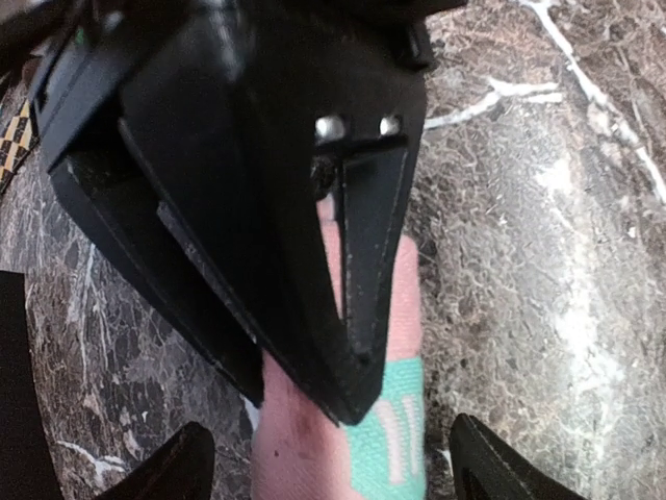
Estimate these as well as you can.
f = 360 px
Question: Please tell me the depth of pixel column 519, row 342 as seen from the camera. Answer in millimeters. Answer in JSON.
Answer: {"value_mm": 106}

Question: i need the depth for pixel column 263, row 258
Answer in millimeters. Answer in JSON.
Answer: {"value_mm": 45}

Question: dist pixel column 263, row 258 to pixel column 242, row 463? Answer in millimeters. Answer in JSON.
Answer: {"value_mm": 123}

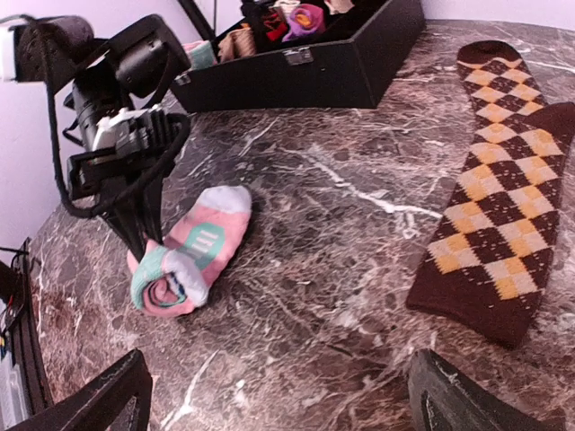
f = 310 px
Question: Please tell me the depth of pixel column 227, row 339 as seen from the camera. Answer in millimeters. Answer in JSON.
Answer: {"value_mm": 194}

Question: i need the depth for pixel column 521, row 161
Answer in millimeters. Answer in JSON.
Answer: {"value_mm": 168}

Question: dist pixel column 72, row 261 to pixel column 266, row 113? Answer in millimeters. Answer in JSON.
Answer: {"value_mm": 342}

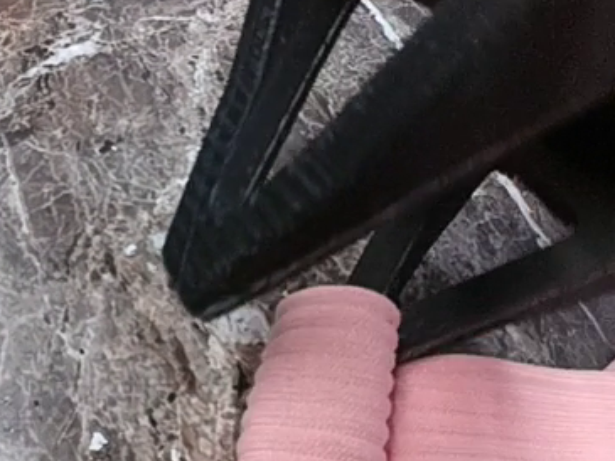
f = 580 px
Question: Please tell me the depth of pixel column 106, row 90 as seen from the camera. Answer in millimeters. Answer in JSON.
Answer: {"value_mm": 164}

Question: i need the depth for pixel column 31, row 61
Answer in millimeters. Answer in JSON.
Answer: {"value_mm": 164}

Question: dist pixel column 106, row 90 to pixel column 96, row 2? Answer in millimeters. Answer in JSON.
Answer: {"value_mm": 51}

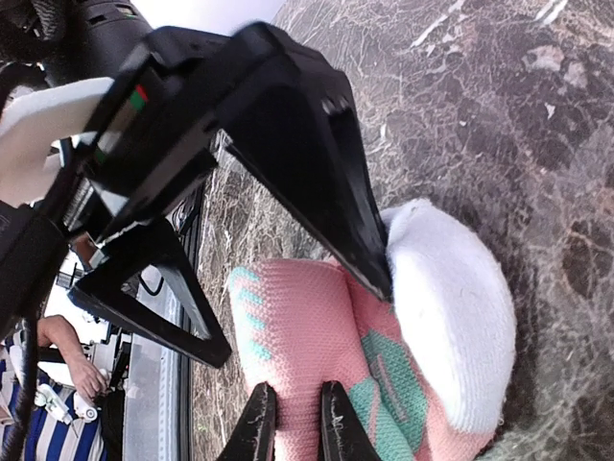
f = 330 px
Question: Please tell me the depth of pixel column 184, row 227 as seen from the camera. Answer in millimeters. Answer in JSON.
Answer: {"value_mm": 452}

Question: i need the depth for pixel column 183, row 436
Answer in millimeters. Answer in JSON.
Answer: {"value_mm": 256}

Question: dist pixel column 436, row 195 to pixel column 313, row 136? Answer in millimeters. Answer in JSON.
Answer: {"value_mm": 63}

